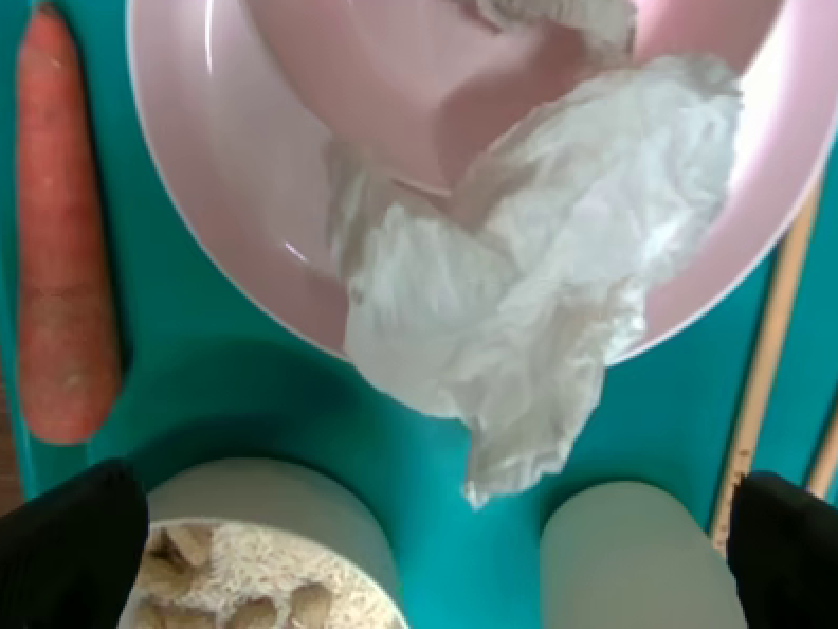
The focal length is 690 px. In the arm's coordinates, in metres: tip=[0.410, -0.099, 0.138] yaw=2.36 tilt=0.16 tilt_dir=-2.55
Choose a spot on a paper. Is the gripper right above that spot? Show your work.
Paper: at (502, 282)
Going straight down, the gripper lands at: (427, 335)
Gap right in the picture ≈ 0.015 m
Gap up in the picture ≈ 0.013 m
Picture right, in the arm's axes = (cos(yaw), sin(yaw)) = (cos(2.36), sin(2.36)) = (-0.710, 0.704)
Picture up, in the arm's axes = (-sin(yaw), cos(yaw)) = (-0.704, -0.710)
Move = gap right · picture right + gap up · picture up = 0.015 · (-0.710, 0.704) + 0.013 · (-0.704, -0.710) = (-0.020, 0.001) m
New position = tip + move = (0.410, -0.099) + (-0.020, 0.001) = (0.390, -0.098) m
Length of the move = √((-0.020)² + 0.001²) = 0.02002 m
Lined up (within 0.02 m)? 0.02002 ≥ 0.02, so no
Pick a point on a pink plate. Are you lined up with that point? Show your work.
Pink plate: at (238, 138)
Going straight down, the gripper lands at: (427, 335)
Gap right in the picture ≈ -0.054 m
Gap up in the picture ≈ 0.033 m
Picture right, in the arm's axes = (cos(yaw), sin(yaw)) = (cos(2.36), sin(2.36)) = (-0.710, 0.704)
Picture up, in the arm's axes = (-sin(yaw), cos(yaw)) = (-0.704, -0.710)
Move = gap right · picture right + gap up · picture up = -0.054 · (-0.710, 0.704) + 0.033 · (-0.704, -0.710) = (0.015, -0.061) m
New position = tip + move = (0.410, -0.099) + (0.015, -0.061) = (0.425, -0.160) m
Length of the move = √(0.015² + (-0.061)²) = 0.063 m
Lined up (within 0.02 m)? 0.063 ≥ 0.02, so no
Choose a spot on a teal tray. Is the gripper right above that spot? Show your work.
Teal tray: at (233, 390)
Going straight down, the gripper lands at: (427, 335)
Gap right in the picture ≈ -0.066 m
Gap up in the picture ≈ -0.056 m
Picture right, in the arm's axes = (cos(yaw), sin(yaw)) = (cos(2.36), sin(2.36)) = (-0.710, 0.704)
Picture up, in the arm's axes = (-sin(yaw), cos(yaw)) = (-0.704, -0.710)
Move = gap right · picture right + gap up · picture up = -0.066 · (-0.710, 0.704) + (-0.056) · (-0.704, -0.710) = (0.086, -0.007) m
New position = tip + move = (0.410, -0.099) + (0.086, -0.007) = (0.496, -0.106) m
Length of the move = √(0.086² + (-0.007)²) = 0.086 m
Lined up (within 0.02 m)? 0.086 ≥ 0.02, so no
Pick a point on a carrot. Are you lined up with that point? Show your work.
Carrot: at (68, 333)
Going straight down, the gripper lands at: (427, 335)
Gap right in the picture ≈ -0.104 m
Gap up in the picture ≈ -0.023 m
Picture right, in the arm's axes = (cos(yaw), sin(yaw)) = (cos(2.36), sin(2.36)) = (-0.710, 0.704)
Picture up, in the arm's axes = (-sin(yaw), cos(yaw)) = (-0.704, -0.710)
Move = gap right · picture right + gap up · picture up = -0.104 · (-0.710, 0.704) + (-0.023) · (-0.704, -0.710) = (0.090, -0.057) m
New position = tip + move = (0.410, -0.099) + (0.090, -0.057) = (0.500, -0.156) m
Length of the move = √(0.090² + (-0.057)²) = 0.107 m
Lined up (within 0.02 m)? 0.107 ≥ 0.02, so no
